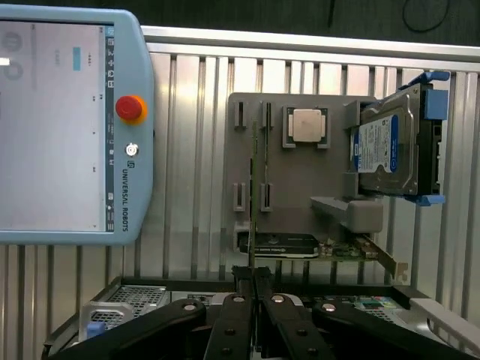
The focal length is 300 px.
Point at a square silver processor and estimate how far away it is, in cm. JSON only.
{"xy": [309, 127], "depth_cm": 39.3}
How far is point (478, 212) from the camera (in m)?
0.427
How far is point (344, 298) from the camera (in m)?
0.398
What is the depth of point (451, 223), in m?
0.427
